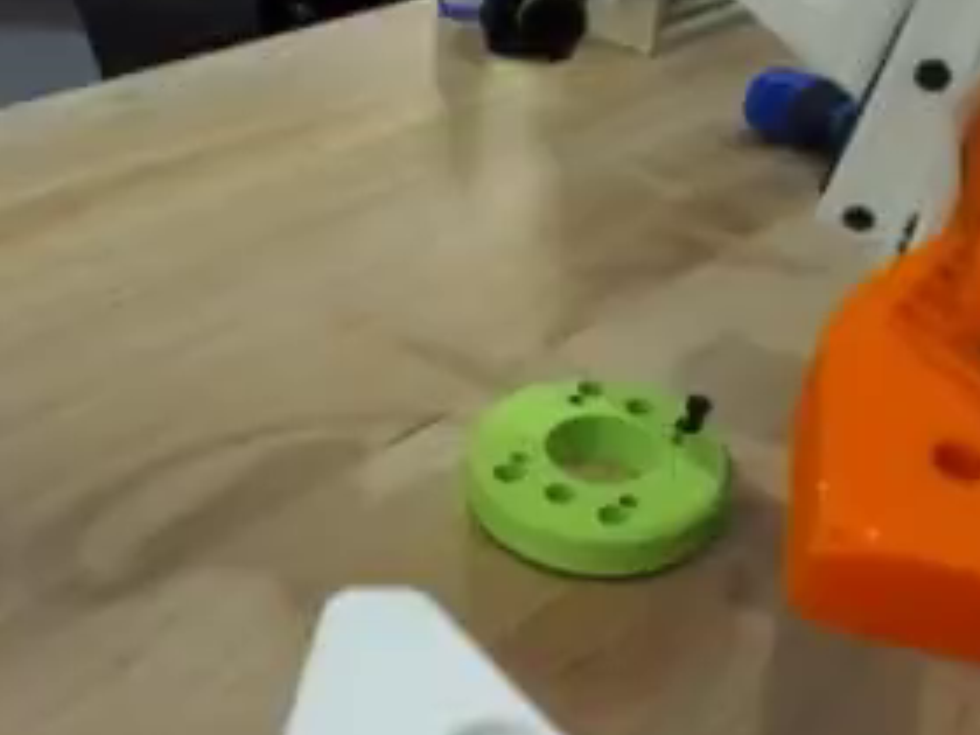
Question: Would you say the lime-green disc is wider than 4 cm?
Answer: yes

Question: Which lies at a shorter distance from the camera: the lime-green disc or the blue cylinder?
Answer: the lime-green disc

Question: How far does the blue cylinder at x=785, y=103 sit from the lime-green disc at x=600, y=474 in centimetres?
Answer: 31 cm

